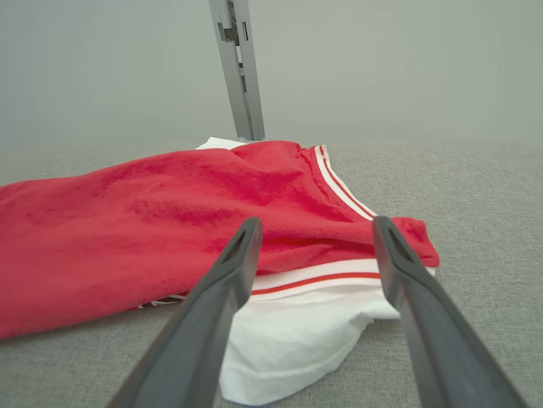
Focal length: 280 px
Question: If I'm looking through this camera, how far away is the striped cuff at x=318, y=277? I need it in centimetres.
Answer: 18.1cm

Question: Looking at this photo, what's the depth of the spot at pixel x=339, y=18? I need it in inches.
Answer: 21.9in

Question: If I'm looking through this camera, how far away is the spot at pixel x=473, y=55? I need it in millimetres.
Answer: 547mm

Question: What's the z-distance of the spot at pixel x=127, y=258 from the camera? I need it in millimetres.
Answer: 211mm

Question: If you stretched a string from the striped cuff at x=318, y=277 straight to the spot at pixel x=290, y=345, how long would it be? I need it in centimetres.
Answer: 5.1cm

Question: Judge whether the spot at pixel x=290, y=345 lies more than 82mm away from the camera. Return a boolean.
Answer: True

